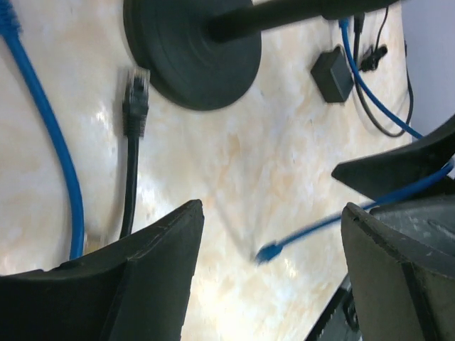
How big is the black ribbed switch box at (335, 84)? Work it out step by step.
Physical span ≈ 5.9 cm
Edge pixels: (323, 52), (342, 102)
Span in pixels = √((342 − 323)² + (102 − 52)²) = 53 px
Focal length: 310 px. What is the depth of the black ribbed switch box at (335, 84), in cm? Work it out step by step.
Distance = focal length × physical span ÷ span in pixels = 310 × 5.9 ÷ 53 = 34.5 cm
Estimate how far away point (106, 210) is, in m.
0.191
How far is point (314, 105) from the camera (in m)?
0.348
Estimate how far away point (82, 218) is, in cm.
17.6
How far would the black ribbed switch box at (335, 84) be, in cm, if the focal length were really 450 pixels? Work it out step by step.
Distance = focal length × physical span ÷ span in pixels = 450 × 5.9 ÷ 53 = 50.1 cm
